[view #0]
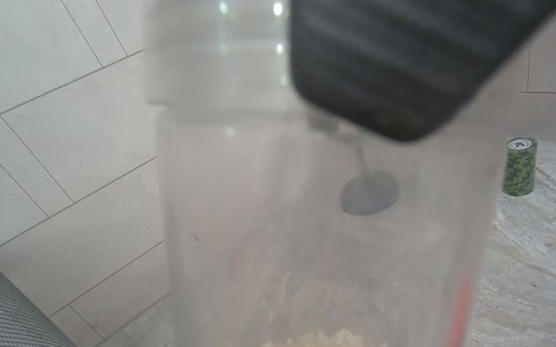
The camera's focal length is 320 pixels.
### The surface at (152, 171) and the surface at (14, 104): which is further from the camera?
The surface at (152, 171).

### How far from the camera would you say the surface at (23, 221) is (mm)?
499 mm.

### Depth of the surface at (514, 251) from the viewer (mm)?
354 mm.

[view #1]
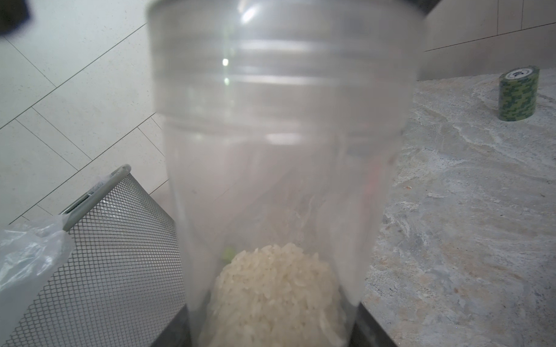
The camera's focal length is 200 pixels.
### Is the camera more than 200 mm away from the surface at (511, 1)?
Yep.

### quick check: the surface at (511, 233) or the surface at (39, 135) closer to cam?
The surface at (511, 233).

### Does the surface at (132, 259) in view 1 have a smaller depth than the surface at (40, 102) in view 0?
Yep.

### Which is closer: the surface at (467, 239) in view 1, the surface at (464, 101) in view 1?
The surface at (467, 239) in view 1.

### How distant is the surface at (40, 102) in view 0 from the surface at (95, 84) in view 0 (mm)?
71 mm.

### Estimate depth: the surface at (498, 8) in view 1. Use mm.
462 mm.

